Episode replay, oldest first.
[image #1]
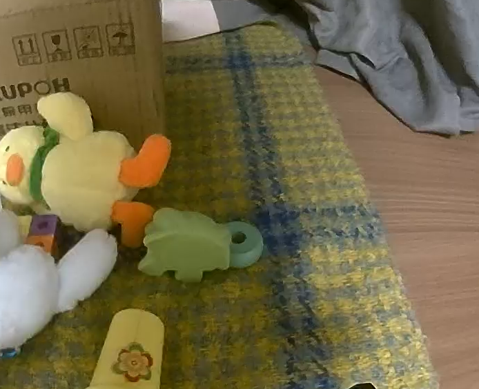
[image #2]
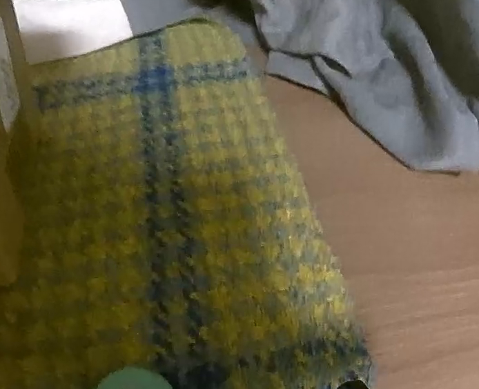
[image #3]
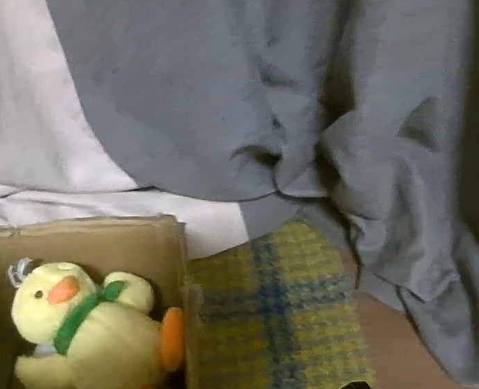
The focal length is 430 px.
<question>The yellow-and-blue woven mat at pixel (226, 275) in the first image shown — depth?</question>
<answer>I'd say 27.8cm.</answer>
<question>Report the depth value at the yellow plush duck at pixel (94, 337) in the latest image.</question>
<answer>The camera is 22.3cm from the yellow plush duck at pixel (94, 337) in the latest image.</answer>
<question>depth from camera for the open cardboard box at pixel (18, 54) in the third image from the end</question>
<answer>25.3cm, roughly.</answer>
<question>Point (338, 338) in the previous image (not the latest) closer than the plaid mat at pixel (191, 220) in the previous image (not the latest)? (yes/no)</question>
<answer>yes</answer>
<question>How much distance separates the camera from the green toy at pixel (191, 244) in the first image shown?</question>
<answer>About 24.7cm from the camera.</answer>
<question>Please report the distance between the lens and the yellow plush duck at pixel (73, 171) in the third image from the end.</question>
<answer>Depth: 26.2cm.</answer>
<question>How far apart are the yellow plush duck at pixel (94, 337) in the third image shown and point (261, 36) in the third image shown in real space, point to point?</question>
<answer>26.2cm or so.</answer>
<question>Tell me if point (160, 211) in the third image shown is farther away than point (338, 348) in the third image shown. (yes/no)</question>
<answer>yes</answer>
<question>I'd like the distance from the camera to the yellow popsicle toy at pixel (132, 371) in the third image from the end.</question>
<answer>The depth is 19.4cm.</answer>
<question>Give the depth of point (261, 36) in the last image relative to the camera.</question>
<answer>33.7cm.</answer>
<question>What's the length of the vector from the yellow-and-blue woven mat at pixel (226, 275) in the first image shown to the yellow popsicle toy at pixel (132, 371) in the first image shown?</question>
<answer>I get 10.0cm.</answer>
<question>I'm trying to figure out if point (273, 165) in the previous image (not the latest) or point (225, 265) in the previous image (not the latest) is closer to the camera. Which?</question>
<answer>Point (225, 265) in the previous image (not the latest), by the look of it.</answer>
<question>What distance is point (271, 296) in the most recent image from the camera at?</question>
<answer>The camera is 42.8cm from point (271, 296) in the most recent image.</answer>
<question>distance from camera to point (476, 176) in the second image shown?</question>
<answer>Maybe 31.3cm.</answer>
